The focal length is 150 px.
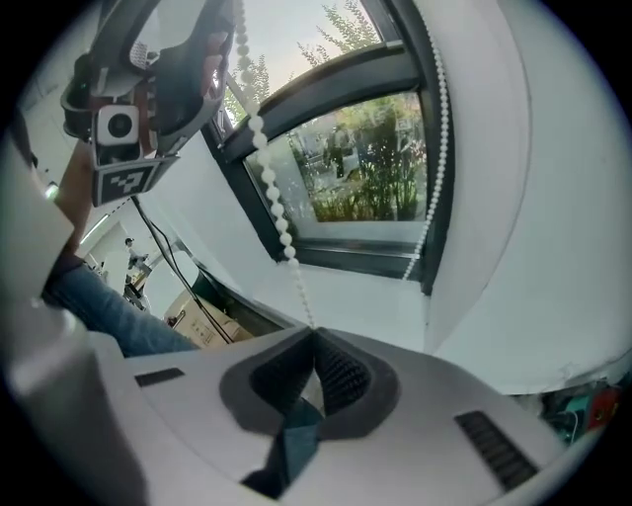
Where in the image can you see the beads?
[273, 208]

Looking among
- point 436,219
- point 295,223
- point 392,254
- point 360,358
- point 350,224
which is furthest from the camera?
point 295,223

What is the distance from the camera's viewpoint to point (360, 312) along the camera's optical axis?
1.621 ft

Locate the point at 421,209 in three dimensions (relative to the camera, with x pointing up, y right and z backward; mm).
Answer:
(169, 389, -483)

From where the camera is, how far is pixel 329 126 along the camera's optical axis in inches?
17.23

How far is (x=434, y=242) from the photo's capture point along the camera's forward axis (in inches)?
12.71

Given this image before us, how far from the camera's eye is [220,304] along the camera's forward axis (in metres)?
1.210

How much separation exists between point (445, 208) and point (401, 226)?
333 mm

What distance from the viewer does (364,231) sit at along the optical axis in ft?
2.276

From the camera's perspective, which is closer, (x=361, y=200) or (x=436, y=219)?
(x=436, y=219)

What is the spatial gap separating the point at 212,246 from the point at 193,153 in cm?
39.6

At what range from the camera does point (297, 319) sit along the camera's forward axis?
1.829 ft

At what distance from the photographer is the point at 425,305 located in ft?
1.385

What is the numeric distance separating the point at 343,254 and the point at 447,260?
0.449 metres

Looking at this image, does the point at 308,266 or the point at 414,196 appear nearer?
the point at 414,196

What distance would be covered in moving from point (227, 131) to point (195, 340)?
914 mm

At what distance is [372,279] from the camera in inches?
22.52

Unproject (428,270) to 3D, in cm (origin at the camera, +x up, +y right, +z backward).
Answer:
(-4.9, 32.9, -38.4)
